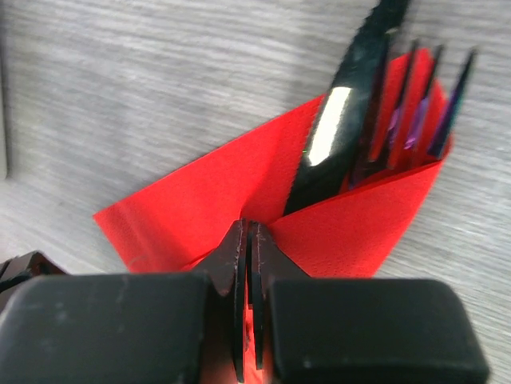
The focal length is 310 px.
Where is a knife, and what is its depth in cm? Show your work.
Pixel: (334, 136)
Endpoints: (324, 99), (365, 114)
Size in the image = sqrt((365 - 324)**2 + (114 - 99)**2) = 44 px
Physical size ~ 1.5 cm
Distance = focal length * physical size / size in the image = 310 * 1.5 / 44 = 10.6 cm
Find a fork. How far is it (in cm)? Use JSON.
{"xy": [378, 156], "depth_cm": 11.3}
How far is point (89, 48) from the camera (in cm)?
14.9
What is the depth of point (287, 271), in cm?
8.5
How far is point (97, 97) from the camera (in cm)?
16.0
